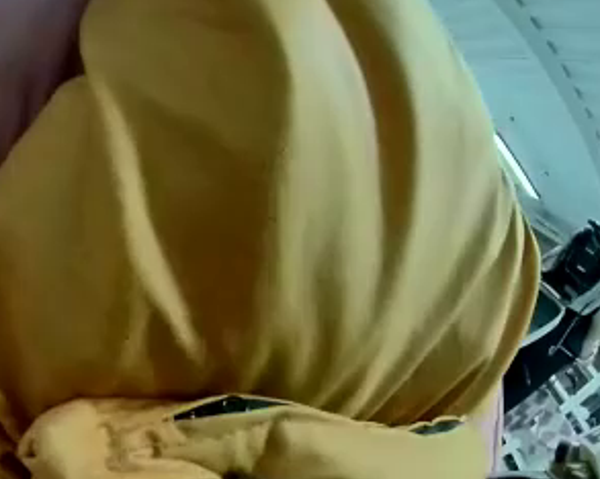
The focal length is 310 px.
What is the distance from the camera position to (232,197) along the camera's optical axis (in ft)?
0.285

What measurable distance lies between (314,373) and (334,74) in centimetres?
9.4

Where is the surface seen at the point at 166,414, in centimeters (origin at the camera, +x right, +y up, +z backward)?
(-3.6, -5.1, -7.4)

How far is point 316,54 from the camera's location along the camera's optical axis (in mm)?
98

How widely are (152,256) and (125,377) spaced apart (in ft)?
0.131

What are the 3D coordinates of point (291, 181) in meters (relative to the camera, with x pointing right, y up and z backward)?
(-0.002, 0.016, -0.090)

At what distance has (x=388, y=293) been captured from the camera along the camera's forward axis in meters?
0.116

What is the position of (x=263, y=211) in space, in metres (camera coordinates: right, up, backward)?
(-0.010, 0.008, -0.087)

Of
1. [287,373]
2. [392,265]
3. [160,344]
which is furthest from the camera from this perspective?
[392,265]

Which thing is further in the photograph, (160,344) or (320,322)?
(320,322)

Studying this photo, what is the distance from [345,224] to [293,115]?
0.036m

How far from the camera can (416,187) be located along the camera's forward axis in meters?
0.119

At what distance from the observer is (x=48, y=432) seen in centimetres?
5.3

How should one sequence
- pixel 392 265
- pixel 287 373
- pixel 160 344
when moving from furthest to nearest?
pixel 392 265, pixel 287 373, pixel 160 344

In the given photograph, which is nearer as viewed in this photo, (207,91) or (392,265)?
(207,91)

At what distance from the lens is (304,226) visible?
95 millimetres

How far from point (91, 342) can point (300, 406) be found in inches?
2.76

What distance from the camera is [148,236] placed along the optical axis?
0.268 ft

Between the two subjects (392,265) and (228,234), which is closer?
(228,234)

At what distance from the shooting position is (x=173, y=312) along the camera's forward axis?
3.13 inches

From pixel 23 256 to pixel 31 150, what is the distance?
0.117ft

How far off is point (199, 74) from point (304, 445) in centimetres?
11.6

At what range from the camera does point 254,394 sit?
0.308 ft
